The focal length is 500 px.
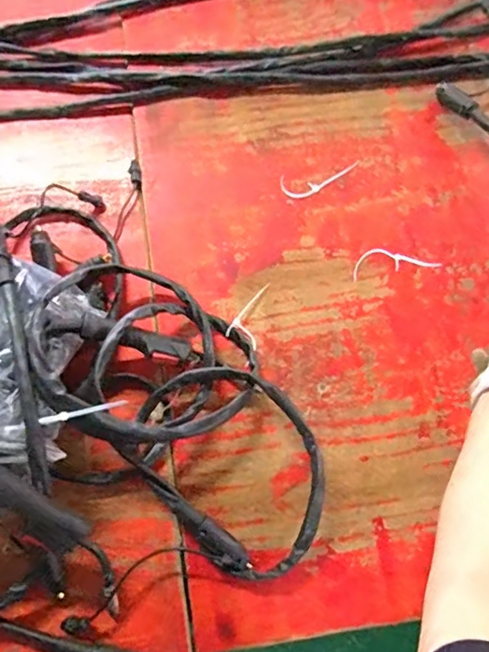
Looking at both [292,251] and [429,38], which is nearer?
[292,251]

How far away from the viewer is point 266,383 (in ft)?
2.237

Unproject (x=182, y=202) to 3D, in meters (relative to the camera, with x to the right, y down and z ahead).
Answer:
(-0.101, -0.202, 0.822)

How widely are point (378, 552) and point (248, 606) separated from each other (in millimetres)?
190

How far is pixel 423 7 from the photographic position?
90.8 centimetres

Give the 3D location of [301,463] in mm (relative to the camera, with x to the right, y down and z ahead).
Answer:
(81, 194, 713)

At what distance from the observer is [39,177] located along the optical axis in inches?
32.71

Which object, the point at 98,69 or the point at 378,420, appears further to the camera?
the point at 98,69

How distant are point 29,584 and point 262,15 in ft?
3.240

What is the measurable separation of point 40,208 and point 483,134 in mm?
737

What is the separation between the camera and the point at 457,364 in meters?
0.747

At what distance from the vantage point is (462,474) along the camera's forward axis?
465 millimetres

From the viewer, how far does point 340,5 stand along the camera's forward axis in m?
0.914

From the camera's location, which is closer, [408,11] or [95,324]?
[95,324]

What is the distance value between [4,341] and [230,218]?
384mm

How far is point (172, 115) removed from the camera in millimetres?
853

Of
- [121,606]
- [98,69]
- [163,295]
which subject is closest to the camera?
[121,606]

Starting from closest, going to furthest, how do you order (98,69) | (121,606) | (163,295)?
(121,606) < (163,295) < (98,69)

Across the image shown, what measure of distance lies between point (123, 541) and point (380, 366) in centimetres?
43.9

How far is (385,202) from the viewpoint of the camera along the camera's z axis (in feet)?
2.680

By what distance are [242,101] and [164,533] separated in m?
0.697

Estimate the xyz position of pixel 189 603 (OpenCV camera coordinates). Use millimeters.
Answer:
(-73, 370, 672)

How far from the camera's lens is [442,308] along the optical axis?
77.5 centimetres
